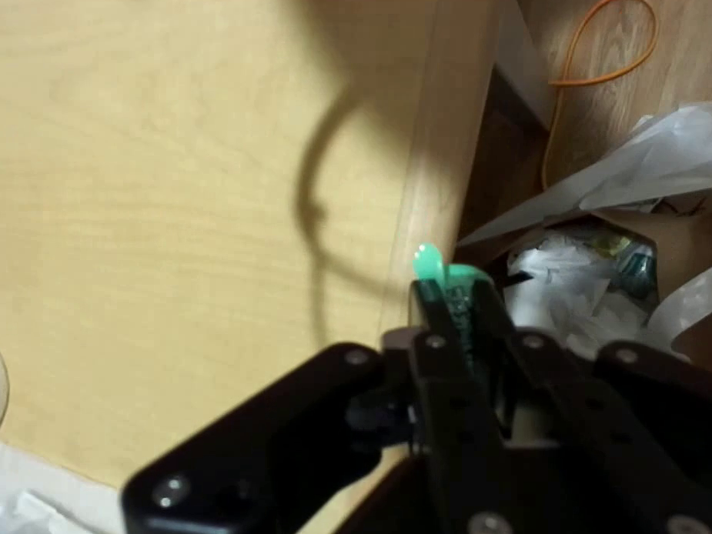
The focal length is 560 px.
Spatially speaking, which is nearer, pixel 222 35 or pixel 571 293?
pixel 222 35

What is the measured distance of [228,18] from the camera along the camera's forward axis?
29.9 cm

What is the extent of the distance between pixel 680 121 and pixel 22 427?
97.3cm

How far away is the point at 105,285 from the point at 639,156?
0.758 m

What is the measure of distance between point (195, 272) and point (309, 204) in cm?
8.8

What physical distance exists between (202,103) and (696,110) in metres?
0.892

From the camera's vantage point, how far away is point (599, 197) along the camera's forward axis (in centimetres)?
59.4

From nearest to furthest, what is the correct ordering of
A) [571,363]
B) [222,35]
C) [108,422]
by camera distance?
[571,363] < [222,35] < [108,422]

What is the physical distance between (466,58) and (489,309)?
0.150 metres

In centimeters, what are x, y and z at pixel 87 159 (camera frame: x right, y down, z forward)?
(-16.8, -6.7, 35.3)

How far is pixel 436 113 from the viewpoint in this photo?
0.865ft

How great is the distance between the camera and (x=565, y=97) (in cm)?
106.4

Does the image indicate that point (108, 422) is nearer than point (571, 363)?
No

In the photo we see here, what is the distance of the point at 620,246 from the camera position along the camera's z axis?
597 millimetres

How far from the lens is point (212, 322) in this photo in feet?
1.094

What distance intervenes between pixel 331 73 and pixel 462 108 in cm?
6.9

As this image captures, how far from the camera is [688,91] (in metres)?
0.992

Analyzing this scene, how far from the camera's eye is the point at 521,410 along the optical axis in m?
0.125

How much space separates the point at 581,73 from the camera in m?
1.050

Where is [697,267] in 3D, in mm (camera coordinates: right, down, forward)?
(309, 0, 512)

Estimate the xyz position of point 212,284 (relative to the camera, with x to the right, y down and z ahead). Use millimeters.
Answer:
(-84, 10, 329)

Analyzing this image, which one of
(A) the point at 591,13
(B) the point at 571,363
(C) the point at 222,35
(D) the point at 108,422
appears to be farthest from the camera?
(A) the point at 591,13

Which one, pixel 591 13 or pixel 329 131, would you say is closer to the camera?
pixel 329 131
